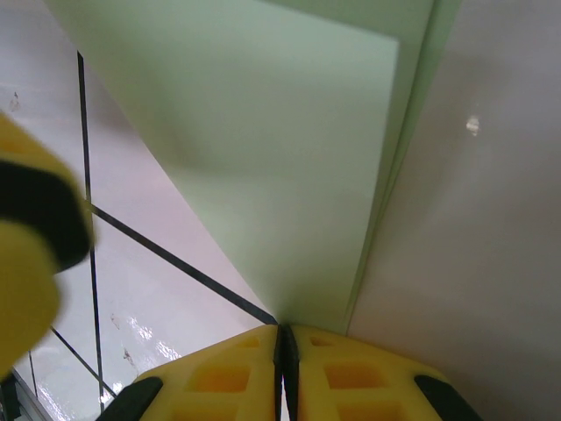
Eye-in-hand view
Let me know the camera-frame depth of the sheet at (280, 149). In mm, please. 79 millimeters
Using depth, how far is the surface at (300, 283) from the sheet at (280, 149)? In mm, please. 33 millimeters
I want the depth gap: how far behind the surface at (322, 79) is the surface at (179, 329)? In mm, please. 56 millimeters
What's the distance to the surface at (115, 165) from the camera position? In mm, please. 124 millimeters
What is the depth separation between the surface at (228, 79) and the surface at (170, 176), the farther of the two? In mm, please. 24 millimeters
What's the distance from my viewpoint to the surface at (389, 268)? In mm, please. 72 millimeters
